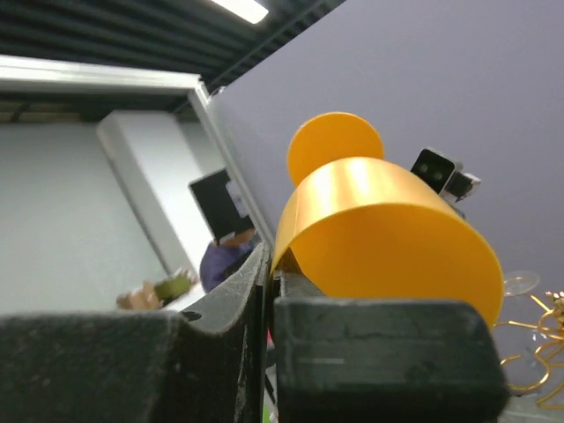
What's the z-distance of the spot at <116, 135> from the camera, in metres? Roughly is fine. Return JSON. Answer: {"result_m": 3.1}
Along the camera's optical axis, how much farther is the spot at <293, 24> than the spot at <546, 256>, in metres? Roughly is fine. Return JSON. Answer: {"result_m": 2.5}
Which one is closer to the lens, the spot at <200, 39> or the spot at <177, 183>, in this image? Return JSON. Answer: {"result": "spot at <200, 39>"}
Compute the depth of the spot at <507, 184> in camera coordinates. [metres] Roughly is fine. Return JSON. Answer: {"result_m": 0.6}
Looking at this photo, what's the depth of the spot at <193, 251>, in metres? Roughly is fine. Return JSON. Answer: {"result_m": 3.2}
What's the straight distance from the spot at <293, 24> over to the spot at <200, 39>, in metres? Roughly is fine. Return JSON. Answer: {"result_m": 0.9}
